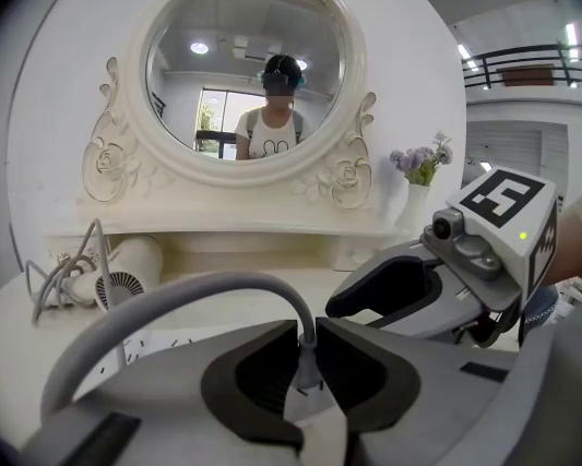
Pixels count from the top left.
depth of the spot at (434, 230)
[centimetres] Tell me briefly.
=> The spot at (434, 230) has a depth from the camera of 11.3 centimetres.
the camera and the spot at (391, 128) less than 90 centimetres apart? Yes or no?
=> yes
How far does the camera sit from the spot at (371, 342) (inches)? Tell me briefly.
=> Along the camera's viewing axis, the spot at (371, 342) is 2.4 inches out.
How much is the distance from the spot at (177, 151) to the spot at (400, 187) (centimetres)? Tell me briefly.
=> Measured point to point, the spot at (177, 151) and the spot at (400, 187) are 59.2 centimetres apart.
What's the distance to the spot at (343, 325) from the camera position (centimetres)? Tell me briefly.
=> In camera coordinates, the spot at (343, 325) has a depth of 9.0 centimetres.
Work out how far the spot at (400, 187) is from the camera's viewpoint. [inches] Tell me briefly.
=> Looking through the camera, the spot at (400, 187) is about 17.8 inches away.
